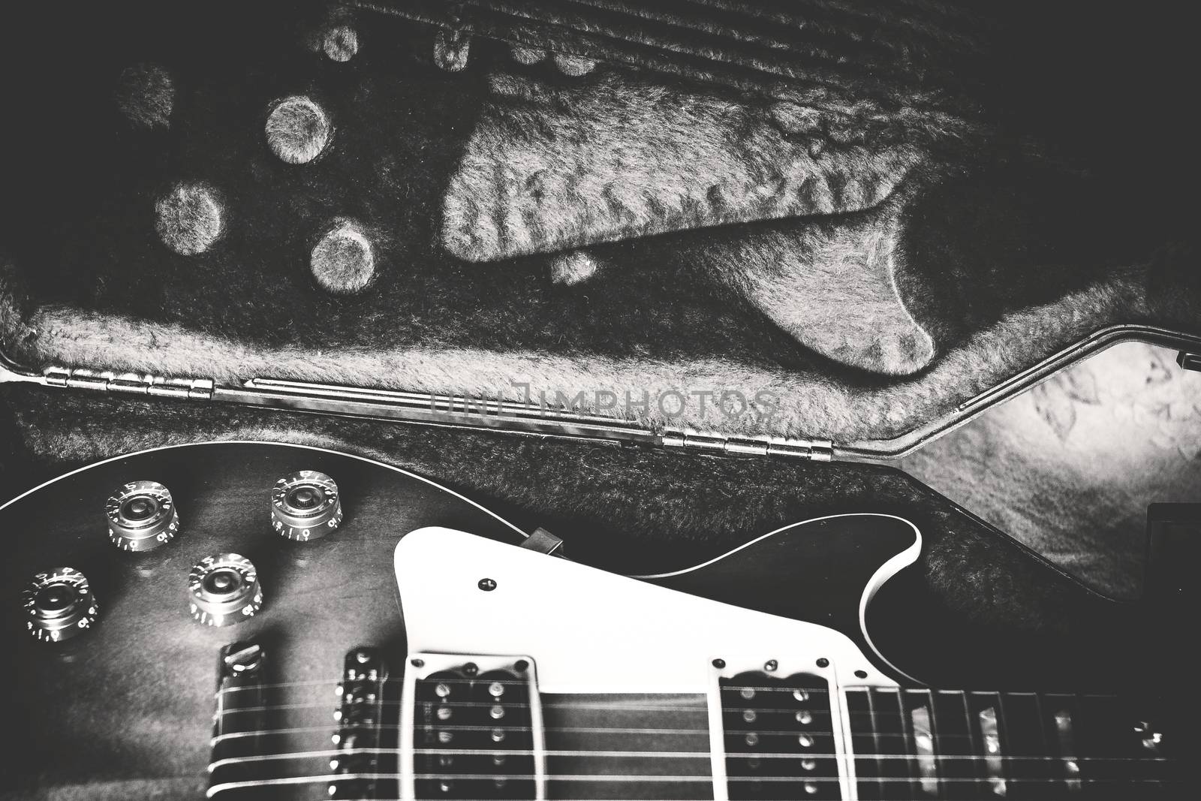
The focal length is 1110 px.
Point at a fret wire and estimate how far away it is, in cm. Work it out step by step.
Pixel: (973, 738)
Endpoints: (964, 693), (982, 781)
Size in pixels = sqrt((982 - 964)^2 + (781 - 693)^2) = 90 px
Physical size ≈ 3.2 cm
Depth = focal length * physical size / size in pixels = 1110 * 3.2 / 90 = 39.5 cm
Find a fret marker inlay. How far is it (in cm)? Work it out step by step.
Pixel: (1068, 748)
Endpoints: (1061, 710), (1075, 790)
Size in pixels = sqrt((1075 - 1061)^2 + (790 - 710)^2) = 81 px
Physical size ≈ 2.9 cm
Depth = focal length * physical size / size in pixels = 1110 * 2.9 / 81 = 39.7 cm
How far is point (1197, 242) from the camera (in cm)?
45.4
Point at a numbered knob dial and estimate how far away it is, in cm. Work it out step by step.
Pixel: (59, 606)
Endpoints: (33, 636), (84, 576)
Size in pixels = sqrt((84 - 33)^2 + (636 - 576)^2) = 79 px
Physical size ≈ 2.7 cm
Depth = focal length * physical size / size in pixels = 1110 * 2.7 / 79 = 37.9 cm
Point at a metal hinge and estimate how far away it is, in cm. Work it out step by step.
Pixel: (750, 446)
Endpoints: (663, 440), (832, 450)
Size in pixels = sqrt((832 - 663)^2 + (450 - 440)^2) = 169 px
Physical size ≈ 7.1 cm
Depth = focal length * physical size / size in pixels = 1110 * 7.1 / 169 = 46.6 cm
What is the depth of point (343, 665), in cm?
38.6
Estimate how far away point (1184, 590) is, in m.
0.441
